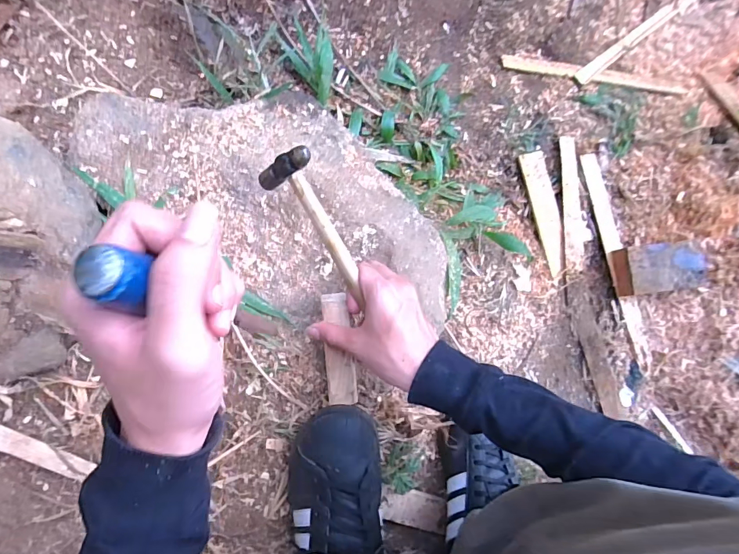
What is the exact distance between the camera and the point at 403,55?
694 millimetres

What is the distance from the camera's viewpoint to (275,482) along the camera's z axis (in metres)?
0.47

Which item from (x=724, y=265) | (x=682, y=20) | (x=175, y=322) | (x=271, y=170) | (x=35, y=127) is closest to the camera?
(x=175, y=322)

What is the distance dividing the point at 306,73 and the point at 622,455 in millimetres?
601

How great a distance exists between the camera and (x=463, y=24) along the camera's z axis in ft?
2.55

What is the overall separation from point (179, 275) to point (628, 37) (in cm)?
106.6

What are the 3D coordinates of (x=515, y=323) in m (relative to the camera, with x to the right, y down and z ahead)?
(0.231, 0.075, 0.666)

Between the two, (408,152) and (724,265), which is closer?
(408,152)

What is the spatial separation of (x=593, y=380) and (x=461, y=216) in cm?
38.0

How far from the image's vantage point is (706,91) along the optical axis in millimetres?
918

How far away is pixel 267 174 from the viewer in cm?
37.9

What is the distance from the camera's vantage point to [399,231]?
473 mm

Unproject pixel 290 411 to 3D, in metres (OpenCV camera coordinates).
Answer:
(-0.089, 0.151, 0.458)

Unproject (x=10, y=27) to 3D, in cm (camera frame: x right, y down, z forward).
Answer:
(-40.3, -27.9, 46.1)

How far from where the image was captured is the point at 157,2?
535 millimetres

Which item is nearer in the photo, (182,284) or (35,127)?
(182,284)

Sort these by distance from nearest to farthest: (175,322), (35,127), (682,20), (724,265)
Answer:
1. (175,322)
2. (35,127)
3. (724,265)
4. (682,20)

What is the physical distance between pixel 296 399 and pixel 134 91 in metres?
0.41

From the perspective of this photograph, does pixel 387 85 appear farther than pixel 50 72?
Yes

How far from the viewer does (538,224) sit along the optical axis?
740 millimetres

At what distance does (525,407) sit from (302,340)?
0.780 ft

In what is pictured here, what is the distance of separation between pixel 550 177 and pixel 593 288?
217 mm

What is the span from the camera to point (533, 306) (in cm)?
70.0
